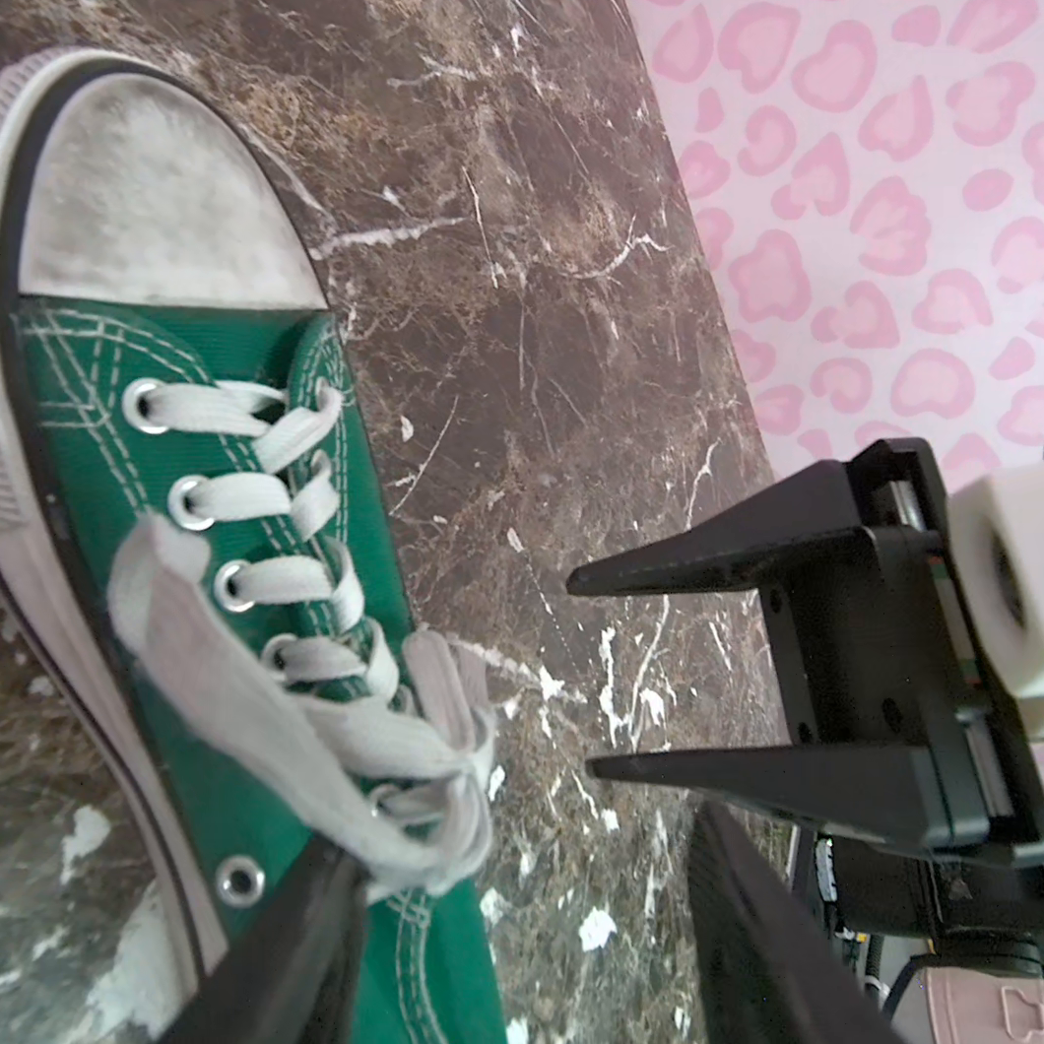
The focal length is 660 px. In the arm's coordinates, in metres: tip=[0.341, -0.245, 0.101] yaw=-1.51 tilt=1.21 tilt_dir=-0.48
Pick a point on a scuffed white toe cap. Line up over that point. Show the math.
Scuffed white toe cap: at (152, 218)
Spot straight below the gripper: (290, 840)
Offset right in the image ≈ -0.051 m
Offset up in the image ≈ 0.100 m
Image right, in the arm's axes = (cos(yaw), sin(yaw)) = (cos(-1.51), sin(-1.51)) = (0.061, -0.998)
Image up, in the arm's axes = (-sin(yaw), cos(yaw)) = (0.998, 0.061)
Move = offset right × image right + offset up × image up = -0.051 × (0.061, -0.998) + 0.100 × (0.998, 0.061) = (0.097, 0.057) m
Target = tip + move = (0.341, -0.245) + (0.097, 0.057) = (0.438, -0.188) m
Distance to move = √(0.097² + 0.057²) = 0.113 m
Lined up to begin with (within 0.02 m)? 0.113 ≥ 0.02, so no
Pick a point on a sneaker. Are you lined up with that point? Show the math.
Sneaker: at (139, 415)
Spot straight below the gripper: (290, 840)
Offset right in the image ≈ -0.042 m
Offset up in the image ≈ 0.065 m
Image right, in the arm's axes = (cos(yaw), sin(yaw)) = (cos(-1.51), sin(-1.51)) = (0.061, -0.998)
Image up, in the arm's axes = (-sin(yaw), cos(yaw)) = (0.998, 0.061)
Move = offset right × image right + offset up × image up = -0.042 × (0.061, -0.998) + 0.065 × (0.998, 0.061) = (0.062, 0.046) m
Target = tip + move = (0.341, -0.245) + (0.062, 0.046) = (0.403, -0.199) m
Distance to move = √(0.062² + 0.046²) = 0.077 m
Lined up (within 0.02 m)? 0.077 ≥ 0.02, so no
